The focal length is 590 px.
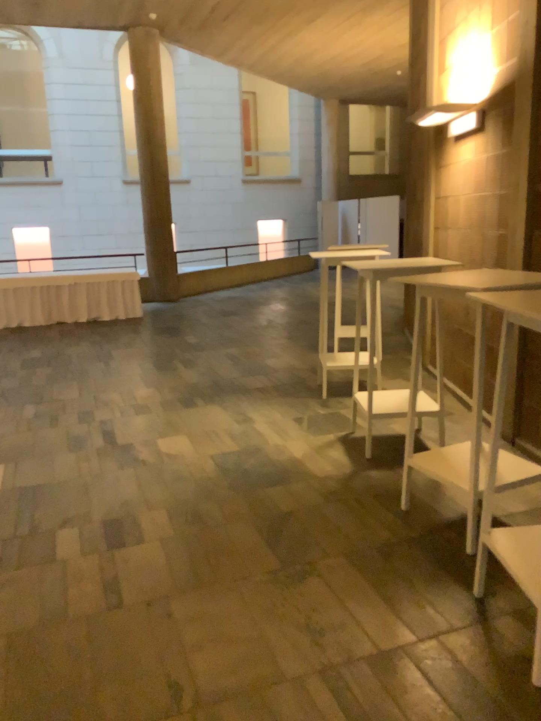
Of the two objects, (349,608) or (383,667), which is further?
(349,608)

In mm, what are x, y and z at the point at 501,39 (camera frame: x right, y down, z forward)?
(1366, -1842, 3469)

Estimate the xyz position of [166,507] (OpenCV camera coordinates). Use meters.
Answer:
(-0.54, 0.81, 3.10)

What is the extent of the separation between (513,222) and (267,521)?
2.33 m

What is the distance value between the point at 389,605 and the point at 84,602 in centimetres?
119

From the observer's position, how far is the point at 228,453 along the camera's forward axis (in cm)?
379

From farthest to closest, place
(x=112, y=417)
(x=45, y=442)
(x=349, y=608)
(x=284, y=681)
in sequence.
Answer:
1. (x=112, y=417)
2. (x=45, y=442)
3. (x=349, y=608)
4. (x=284, y=681)

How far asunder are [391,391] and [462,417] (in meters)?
0.48

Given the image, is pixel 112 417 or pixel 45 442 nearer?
pixel 45 442

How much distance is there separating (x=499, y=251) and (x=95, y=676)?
3288mm

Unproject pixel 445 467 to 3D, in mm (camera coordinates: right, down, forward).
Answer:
(834, 546, 2799)

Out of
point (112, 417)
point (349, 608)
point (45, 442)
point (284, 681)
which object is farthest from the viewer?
point (112, 417)

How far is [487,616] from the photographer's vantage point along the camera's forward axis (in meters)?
2.16

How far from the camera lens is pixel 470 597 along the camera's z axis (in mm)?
2262

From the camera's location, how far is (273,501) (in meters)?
3.13

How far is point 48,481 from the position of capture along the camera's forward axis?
11.3 feet

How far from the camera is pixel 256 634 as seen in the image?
2.13 metres

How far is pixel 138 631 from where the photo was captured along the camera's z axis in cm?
216

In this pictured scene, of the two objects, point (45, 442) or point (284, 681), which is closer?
point (284, 681)

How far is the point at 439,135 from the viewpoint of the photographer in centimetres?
498

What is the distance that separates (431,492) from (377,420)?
3.08 ft

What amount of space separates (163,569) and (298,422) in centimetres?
193

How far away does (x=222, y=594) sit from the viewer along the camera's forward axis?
2361mm
